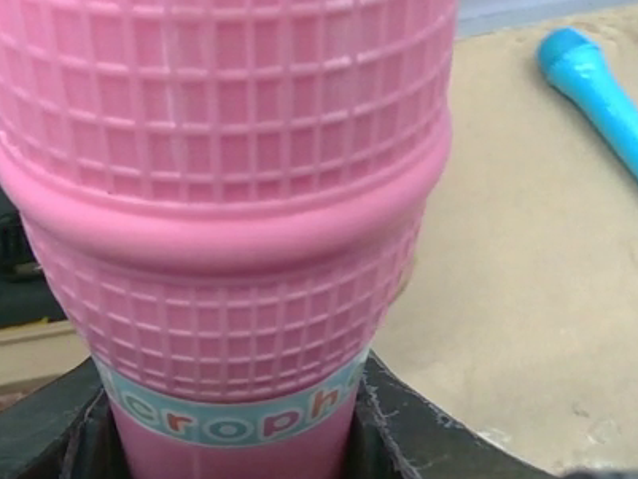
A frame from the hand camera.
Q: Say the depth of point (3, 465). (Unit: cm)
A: About 7.0 centimetres
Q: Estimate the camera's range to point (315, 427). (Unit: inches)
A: About 3.7 inches
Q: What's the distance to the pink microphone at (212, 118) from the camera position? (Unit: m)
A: About 0.059 metres
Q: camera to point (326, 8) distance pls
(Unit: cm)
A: About 5.7 centimetres
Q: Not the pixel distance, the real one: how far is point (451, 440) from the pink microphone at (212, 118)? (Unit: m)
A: About 0.050 metres
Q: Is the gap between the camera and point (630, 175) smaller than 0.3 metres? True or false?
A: False
